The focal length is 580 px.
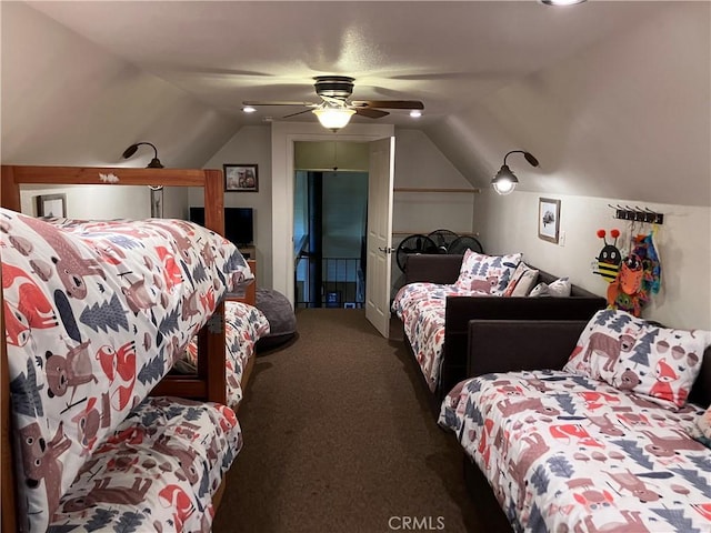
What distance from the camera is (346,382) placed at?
14.8ft

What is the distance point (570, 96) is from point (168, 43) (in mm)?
1979

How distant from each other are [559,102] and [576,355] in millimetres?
1365

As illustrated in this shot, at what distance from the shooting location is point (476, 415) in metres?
2.76

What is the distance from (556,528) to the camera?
1.83 meters

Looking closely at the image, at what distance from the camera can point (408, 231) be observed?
6.79 meters

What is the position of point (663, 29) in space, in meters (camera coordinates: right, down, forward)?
(1.08, -0.83, 2.03)

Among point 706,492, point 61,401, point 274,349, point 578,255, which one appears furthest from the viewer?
point 274,349

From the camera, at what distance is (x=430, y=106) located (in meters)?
4.51

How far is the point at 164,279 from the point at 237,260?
0.78 m

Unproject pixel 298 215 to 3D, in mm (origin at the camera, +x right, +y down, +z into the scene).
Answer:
(-943, -833, 9562)

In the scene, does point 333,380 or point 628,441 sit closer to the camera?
point 628,441

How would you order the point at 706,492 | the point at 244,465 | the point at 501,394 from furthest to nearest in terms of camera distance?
the point at 244,465 → the point at 501,394 → the point at 706,492

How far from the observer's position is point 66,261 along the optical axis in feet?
3.75

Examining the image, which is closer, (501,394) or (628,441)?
(628,441)

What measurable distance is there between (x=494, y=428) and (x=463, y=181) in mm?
4671

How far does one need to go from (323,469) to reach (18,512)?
2.41 meters

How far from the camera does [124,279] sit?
1.38 m

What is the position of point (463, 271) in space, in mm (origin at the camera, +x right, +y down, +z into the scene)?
(1000, 46, 5355)

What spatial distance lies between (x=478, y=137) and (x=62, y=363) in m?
4.44

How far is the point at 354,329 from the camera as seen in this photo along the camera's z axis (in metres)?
5.99

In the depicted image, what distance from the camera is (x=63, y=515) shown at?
147 cm

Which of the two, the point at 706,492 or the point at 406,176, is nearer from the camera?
the point at 706,492
